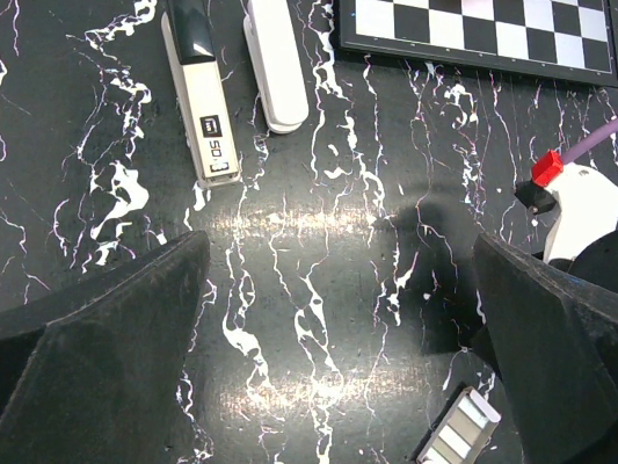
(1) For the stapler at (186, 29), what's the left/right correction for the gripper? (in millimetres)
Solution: 112mm to the left
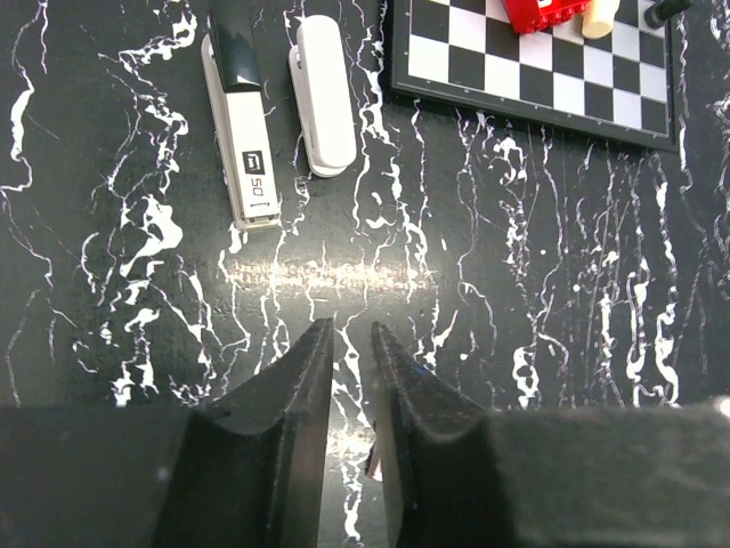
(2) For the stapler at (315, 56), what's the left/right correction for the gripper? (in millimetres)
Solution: 28mm to the left
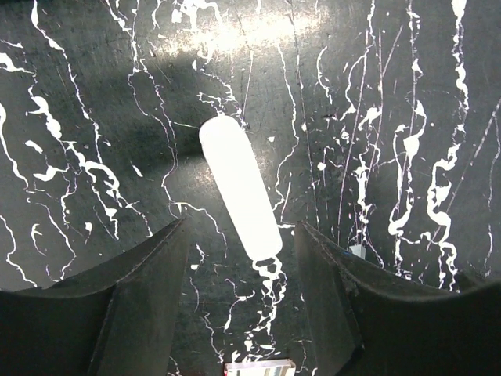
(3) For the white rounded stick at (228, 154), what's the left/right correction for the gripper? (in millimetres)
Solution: 8mm to the left
